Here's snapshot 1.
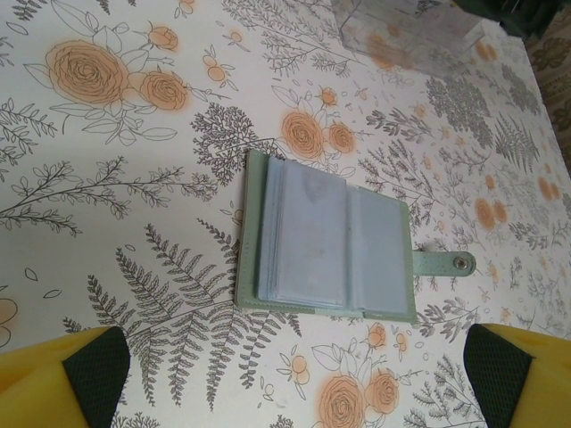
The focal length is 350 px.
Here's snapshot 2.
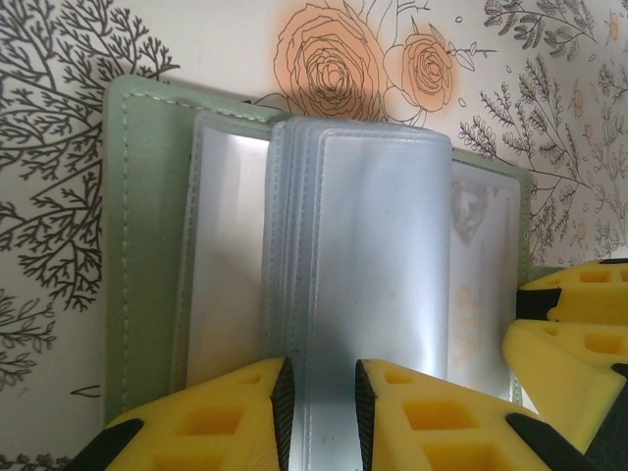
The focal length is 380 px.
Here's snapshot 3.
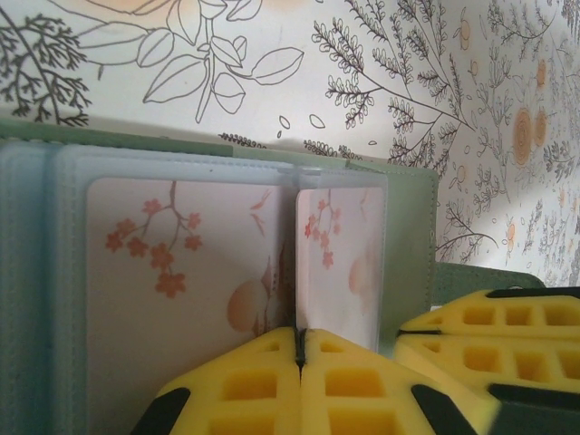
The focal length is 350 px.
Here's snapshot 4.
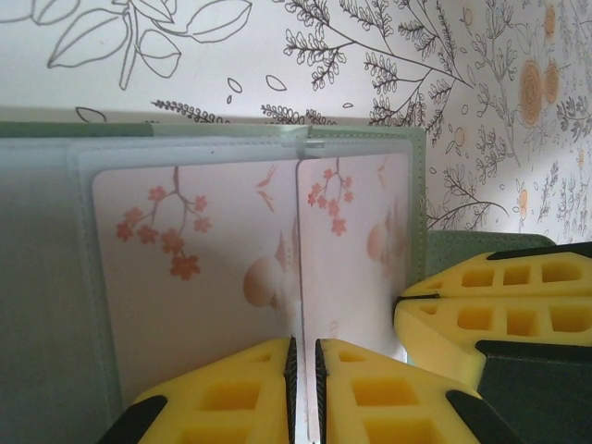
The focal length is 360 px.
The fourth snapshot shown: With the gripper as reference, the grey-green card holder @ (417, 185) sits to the right.
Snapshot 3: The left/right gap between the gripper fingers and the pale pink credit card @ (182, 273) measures 2.5 centimeters left.
